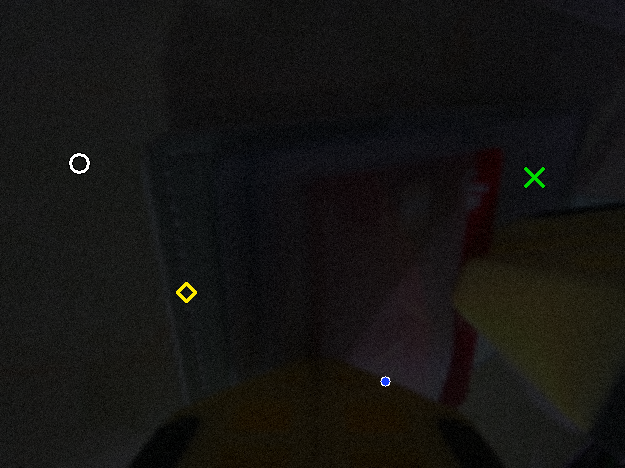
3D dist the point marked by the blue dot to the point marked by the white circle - 6.9 cm
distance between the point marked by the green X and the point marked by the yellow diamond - 13.0 cm
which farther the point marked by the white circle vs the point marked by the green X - the point marked by the green X
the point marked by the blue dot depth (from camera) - 7.7 cm
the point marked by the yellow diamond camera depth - 7.9 cm
